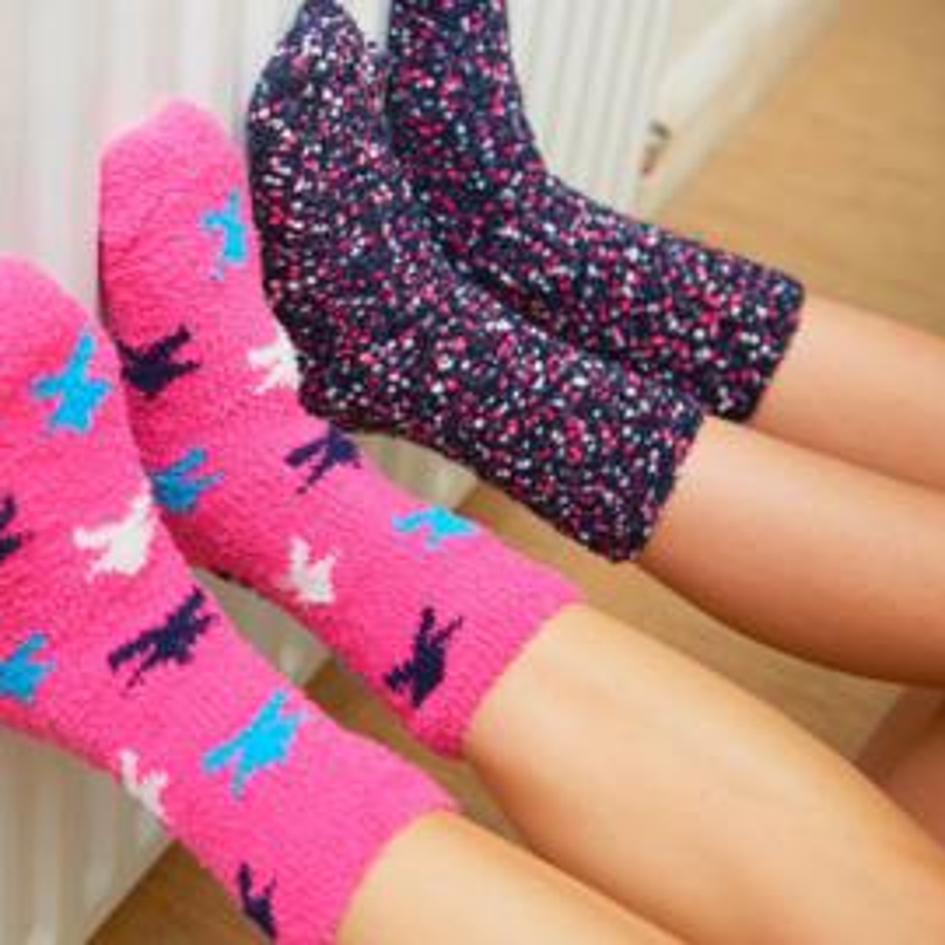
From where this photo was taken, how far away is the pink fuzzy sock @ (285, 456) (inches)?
~47.2 in
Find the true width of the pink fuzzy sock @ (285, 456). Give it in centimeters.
~7.6 cm
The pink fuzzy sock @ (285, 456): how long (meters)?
~0.270 m
